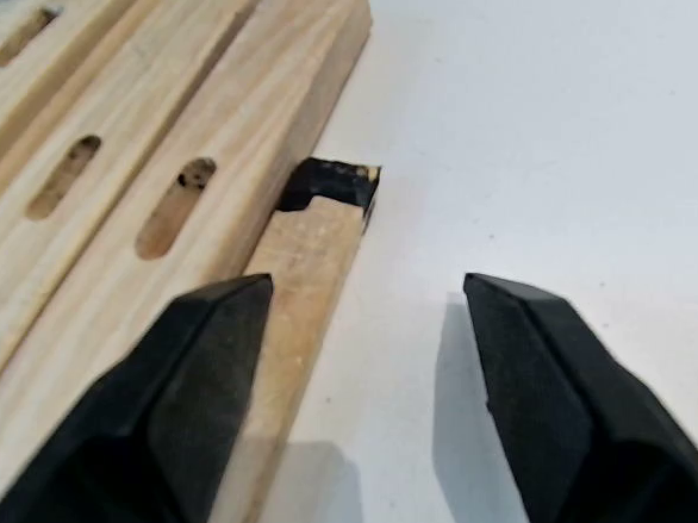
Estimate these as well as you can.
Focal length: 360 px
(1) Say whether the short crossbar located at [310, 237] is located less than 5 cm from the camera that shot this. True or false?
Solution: false
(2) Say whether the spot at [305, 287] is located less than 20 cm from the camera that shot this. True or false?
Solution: true
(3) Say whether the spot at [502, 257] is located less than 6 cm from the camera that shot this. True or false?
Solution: false
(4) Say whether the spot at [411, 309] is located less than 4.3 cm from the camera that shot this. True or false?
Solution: false
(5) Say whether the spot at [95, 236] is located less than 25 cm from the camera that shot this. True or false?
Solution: true
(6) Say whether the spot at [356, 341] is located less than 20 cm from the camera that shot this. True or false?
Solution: true
